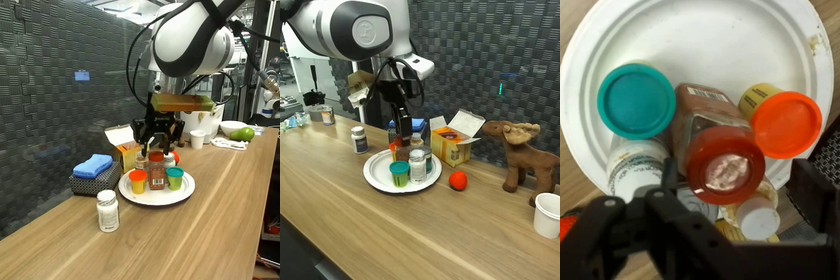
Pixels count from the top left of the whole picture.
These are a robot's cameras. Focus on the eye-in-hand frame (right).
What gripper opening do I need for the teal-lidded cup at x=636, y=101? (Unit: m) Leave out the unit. 0.050
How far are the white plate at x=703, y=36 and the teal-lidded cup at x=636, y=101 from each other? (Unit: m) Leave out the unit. 0.080
